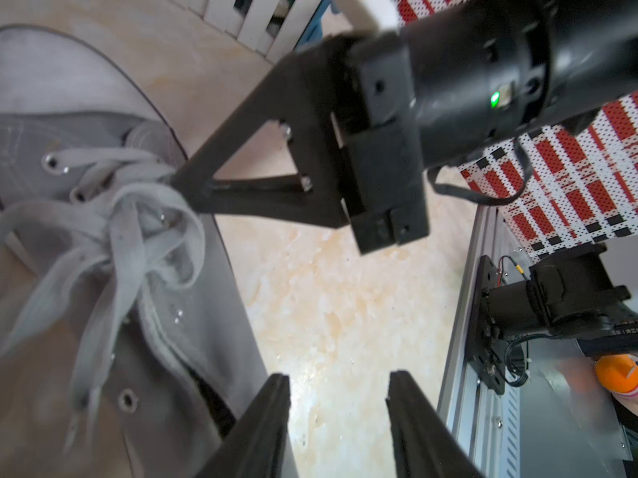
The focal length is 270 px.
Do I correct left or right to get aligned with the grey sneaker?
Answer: Left.
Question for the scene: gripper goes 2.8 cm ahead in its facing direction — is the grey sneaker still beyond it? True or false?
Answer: True.
